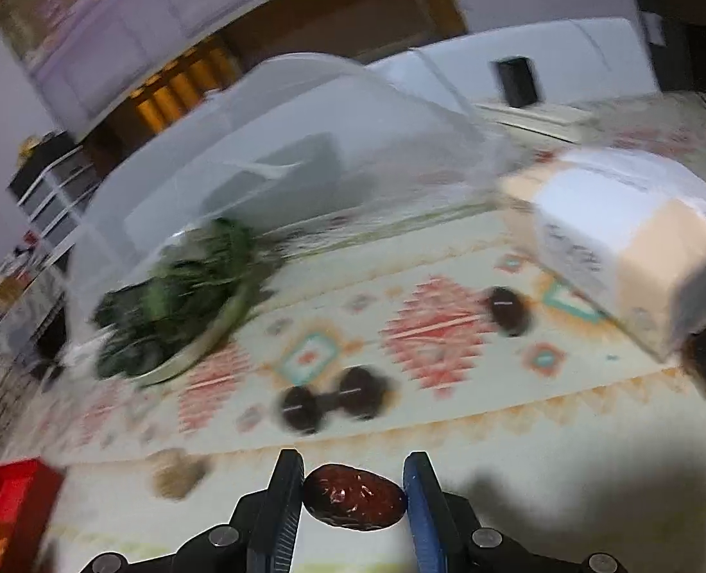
Input: Depth estimate for point (117, 193), please.
Output: Relative to the camera, point (117, 193) sits at a depth of 50.8 centimetres.
Input: camera to point (126, 250) distance pls
Output: Point (126, 250) appears at a camera distance of 52.5 centimetres.
Input: Can you tell how far point (223, 509) is from the camera?
Output: Relative to the camera, point (223, 509) sits at a depth of 19.1 centimetres.
Input: Which of point (43, 235) and point (441, 360) is at the front, depth-wise?
Output: Of the two, point (43, 235) and point (441, 360), the one nearest the camera is point (441, 360).
Input: Estimate how far from the lens point (569, 215) is.
Output: The estimated depth of point (569, 215) from the camera is 18.1 centimetres.
